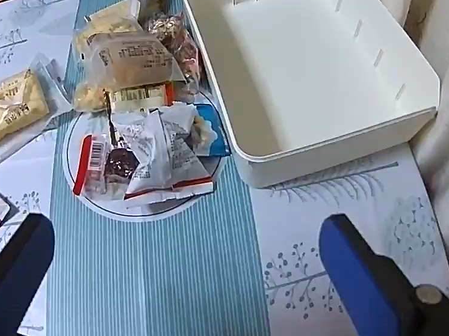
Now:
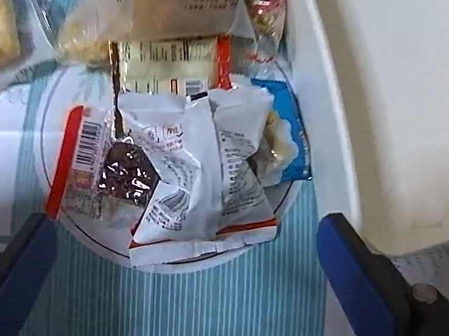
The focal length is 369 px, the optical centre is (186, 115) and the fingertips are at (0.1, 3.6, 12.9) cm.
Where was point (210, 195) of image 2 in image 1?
[161, 152]
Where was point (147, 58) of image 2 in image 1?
[125, 99]
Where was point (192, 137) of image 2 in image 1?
[149, 126]
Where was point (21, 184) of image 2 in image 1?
[56, 185]
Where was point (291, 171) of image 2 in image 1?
[216, 148]
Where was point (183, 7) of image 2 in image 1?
[141, 67]
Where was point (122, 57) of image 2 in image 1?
[111, 100]
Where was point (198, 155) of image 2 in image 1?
[152, 133]
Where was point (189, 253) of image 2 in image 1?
[160, 199]
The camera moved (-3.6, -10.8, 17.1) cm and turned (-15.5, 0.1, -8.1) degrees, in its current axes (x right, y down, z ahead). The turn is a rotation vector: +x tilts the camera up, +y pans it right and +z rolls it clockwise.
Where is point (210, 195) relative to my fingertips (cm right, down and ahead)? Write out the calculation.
In image 1: (161, 152)
Lens distortion: small
With the camera's turn undone = (161, 152) rotated by (15.5, -0.1, 8.1) degrees = (162, 48)
Parallax in y = 48 - 195 = -147 px
Pixels from centre = 48 - 115 = -67 px
Depth = (focal length × move down - pixels from centre × move ahead) / parallax = (369 × (-10.8) - (-67) × 17.1) / (-147) = (-3985.2 - (-1145.7)) / (-147) = -2839.5 / (-147) = 19.3 cm
Right of the camera = (x - centre x) × depth / focal length = (210 - 186) × 19.3 / 369 = 1.3 cm
Down from the camera = (y - centre y) × depth / focal length = (195 - 115) × 19.3 / 369 = 4.2 cm
From the fingertips = (right, down, depth) - fingertips = (1.3, 4.2, 19.3) - (0.1, 3.6, 12.9) = (1.2, 0.6, 6.4) cm
Between the fingers? no
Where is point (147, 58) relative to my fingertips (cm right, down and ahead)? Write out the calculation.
In image 1: (125, 99)
Lens distortion: small
With the camera's turn undone = (125, 99) rotated by (15.5, -0.1, 8.1) degrees = (131, -14)
Parallax in y = -14 - 58 = -72 px
Pixels from centre = -14 - 115 = -129 px
Depth = (focal length × move down - pixels from centre × move ahead) / parallax = (369 × (-10.8) - (-129) × 17.1) / (-72) = (-3985.2 - (-2205.9)) / (-72) = -1779.3 / (-72) = 24.7 cm
Right of the camera = (x - centre x) × depth / focal length = (147 - 186) × 24.7 / 369 = -2.6 cm
Down from the camera = (y - centre y) × depth / focal length = (58 - 115) × 24.7 / 369 = -3.8 cm
From the fingertips = (right, down, depth) - fingertips = (-2.6, -3.8, 24.7) - (0.1, 3.6, 12.9) = (-2.7, -7.4, 11.8) cm
Between the fingers? no
